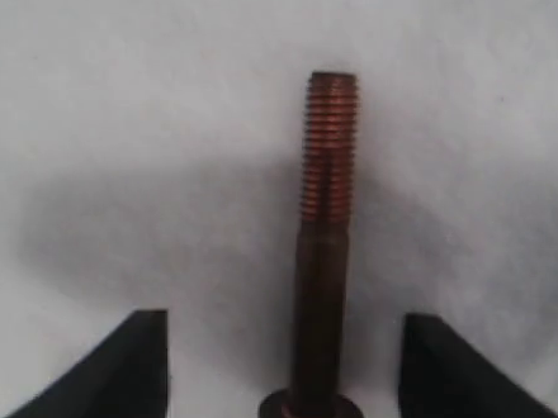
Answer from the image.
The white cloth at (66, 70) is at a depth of 123 millimeters.
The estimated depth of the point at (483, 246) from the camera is 112 millimeters.
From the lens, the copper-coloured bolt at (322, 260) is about 110 millimeters away.
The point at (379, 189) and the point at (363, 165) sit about 5 millimeters from each other.
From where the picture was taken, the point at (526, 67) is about 103 millimeters away.
